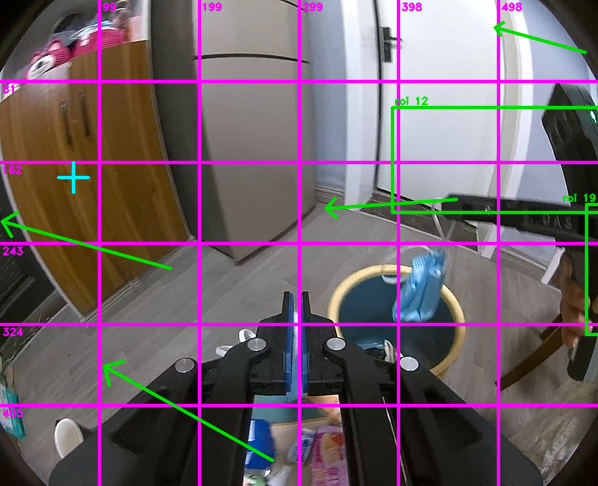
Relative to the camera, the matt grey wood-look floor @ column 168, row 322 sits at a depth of 676 millimeters.
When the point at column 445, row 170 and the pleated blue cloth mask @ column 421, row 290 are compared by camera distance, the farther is the point at column 445, row 170.
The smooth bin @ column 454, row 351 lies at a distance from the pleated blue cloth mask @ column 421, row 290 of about 246 millimeters.
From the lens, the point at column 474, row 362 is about 468 millimeters away.
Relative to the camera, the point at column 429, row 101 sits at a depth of 890 millimeters.
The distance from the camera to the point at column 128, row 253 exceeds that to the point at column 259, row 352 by 619 millimeters.
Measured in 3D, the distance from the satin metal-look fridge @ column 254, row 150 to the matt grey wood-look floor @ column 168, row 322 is 668 millimeters.
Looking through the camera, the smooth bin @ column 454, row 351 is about 282 millimeters away.
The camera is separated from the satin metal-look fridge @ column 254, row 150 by 745 millimeters.
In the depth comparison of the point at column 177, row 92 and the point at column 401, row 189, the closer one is the point at column 177, row 92.
